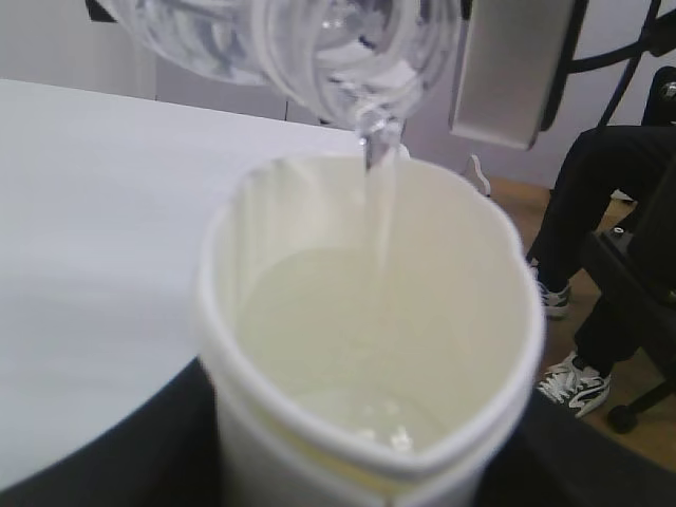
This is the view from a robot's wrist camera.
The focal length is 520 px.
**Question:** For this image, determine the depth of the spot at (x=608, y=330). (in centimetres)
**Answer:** 105.1 cm

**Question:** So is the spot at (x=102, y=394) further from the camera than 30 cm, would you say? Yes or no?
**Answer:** no

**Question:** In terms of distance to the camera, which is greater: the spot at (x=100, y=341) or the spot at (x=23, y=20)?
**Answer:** the spot at (x=23, y=20)

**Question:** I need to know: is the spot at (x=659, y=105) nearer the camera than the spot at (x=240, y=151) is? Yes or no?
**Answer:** no

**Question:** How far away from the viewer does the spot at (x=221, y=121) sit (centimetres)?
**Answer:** 50.6 cm

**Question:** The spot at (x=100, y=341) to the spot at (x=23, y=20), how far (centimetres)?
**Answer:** 84.2 cm

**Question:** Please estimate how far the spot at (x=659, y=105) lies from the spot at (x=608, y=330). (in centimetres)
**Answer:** 51.9 cm

